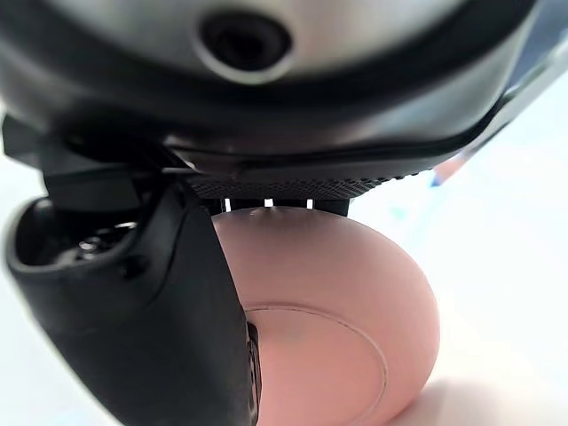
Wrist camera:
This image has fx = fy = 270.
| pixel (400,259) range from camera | 5.4 in |
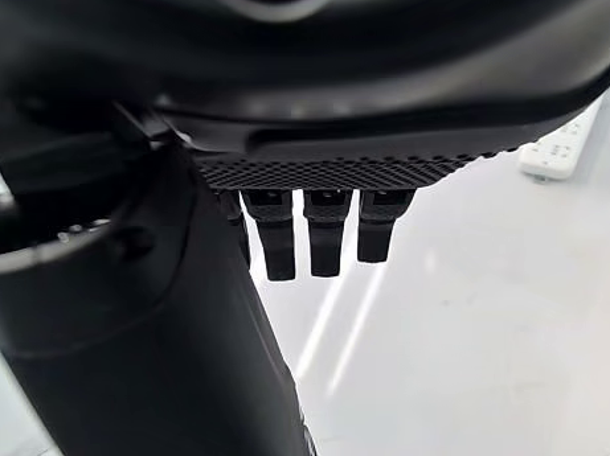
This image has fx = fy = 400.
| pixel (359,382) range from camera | 18.6 in |
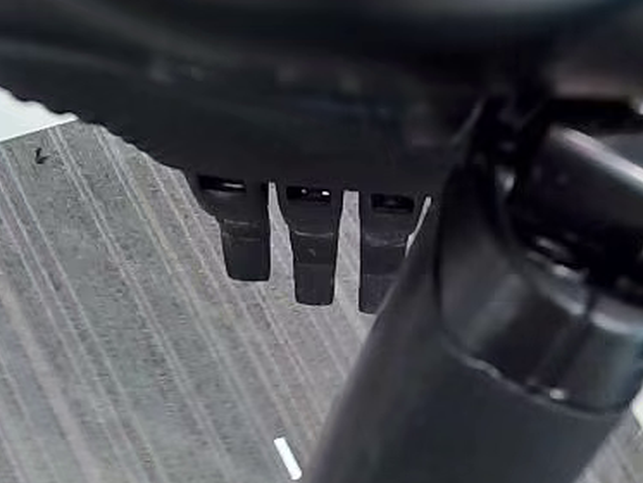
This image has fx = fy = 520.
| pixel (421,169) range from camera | 2.4 in |
